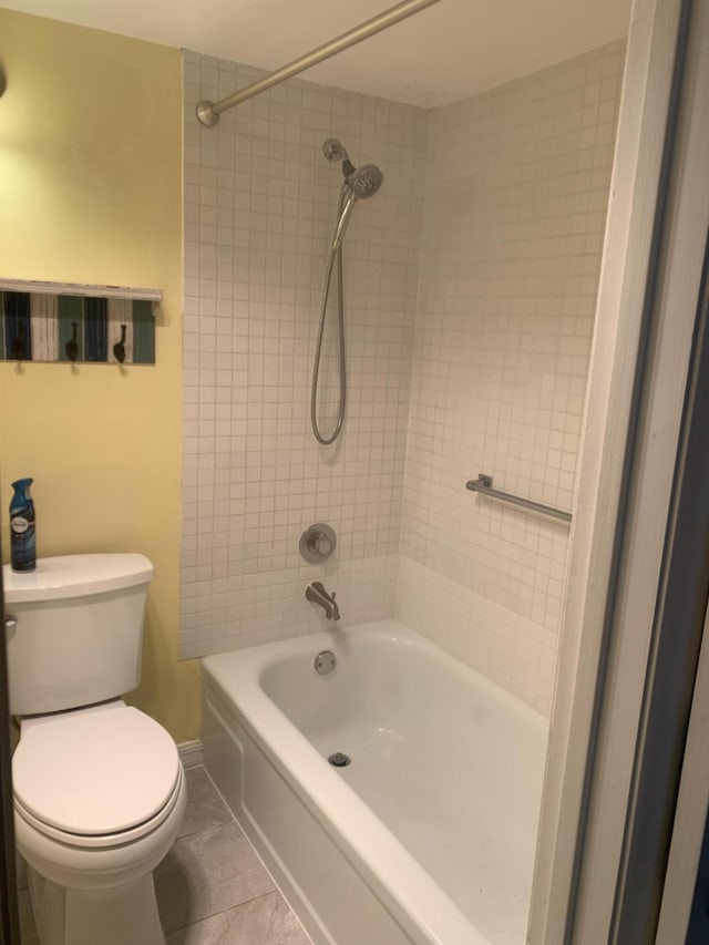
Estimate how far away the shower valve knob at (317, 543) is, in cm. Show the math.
Endpoints: (317, 523), (317, 564)
Actual size ≈ 14.5 cm
Apparent size = 564 − 523 = 41 px
Focal length ≈ 720 px
Depth = focal length × actual size ÷ apparent size = 720 × 14.5 ÷ 41 = 254.6 cm
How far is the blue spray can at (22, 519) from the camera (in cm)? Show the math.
Endpoints: (20, 479), (24, 572)
Actual size ≈ 24.7 cm
Apparent size = √((24 − 20)² + (572 − 479)²) = 93 px
Depth = focal length × actual size ÷ apparent size = 720 × 24.7 ÷ 93 = 191.2 cm
